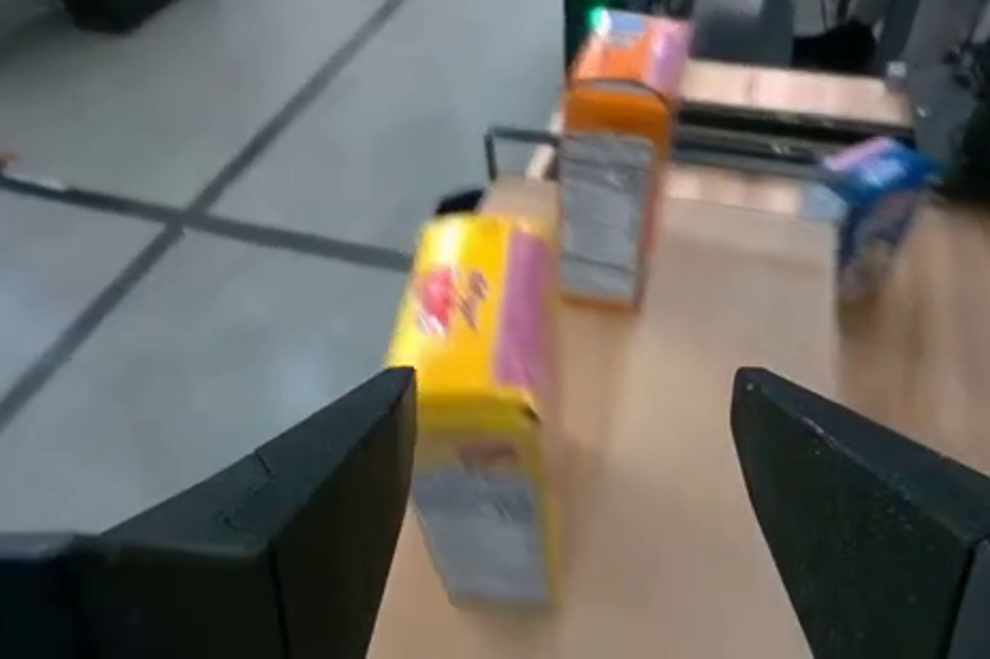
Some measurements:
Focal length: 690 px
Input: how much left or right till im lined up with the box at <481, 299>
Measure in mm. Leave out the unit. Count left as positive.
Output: 21
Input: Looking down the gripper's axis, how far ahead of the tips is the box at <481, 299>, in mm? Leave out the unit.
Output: 72
